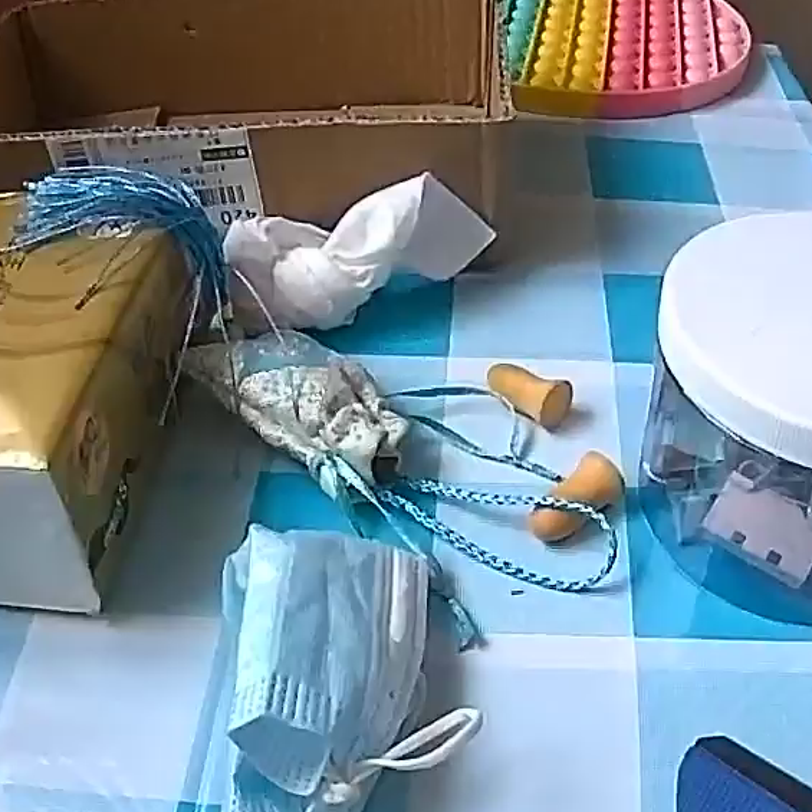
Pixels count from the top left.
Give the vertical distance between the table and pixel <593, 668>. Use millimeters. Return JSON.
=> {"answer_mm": 0}
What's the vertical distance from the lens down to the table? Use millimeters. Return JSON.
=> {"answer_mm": 230}
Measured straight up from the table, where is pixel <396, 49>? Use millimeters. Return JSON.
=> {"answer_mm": 38}
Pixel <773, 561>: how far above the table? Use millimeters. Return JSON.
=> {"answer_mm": 20}
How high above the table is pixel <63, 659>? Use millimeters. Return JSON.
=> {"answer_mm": 0}
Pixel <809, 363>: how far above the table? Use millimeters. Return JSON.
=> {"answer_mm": 70}
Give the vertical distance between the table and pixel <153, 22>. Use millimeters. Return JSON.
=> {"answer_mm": 58}
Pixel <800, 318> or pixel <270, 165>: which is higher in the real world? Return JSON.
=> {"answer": "pixel <800, 318>"}
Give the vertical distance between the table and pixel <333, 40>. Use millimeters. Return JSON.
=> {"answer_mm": 43}
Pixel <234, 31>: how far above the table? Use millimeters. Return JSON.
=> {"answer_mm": 50}
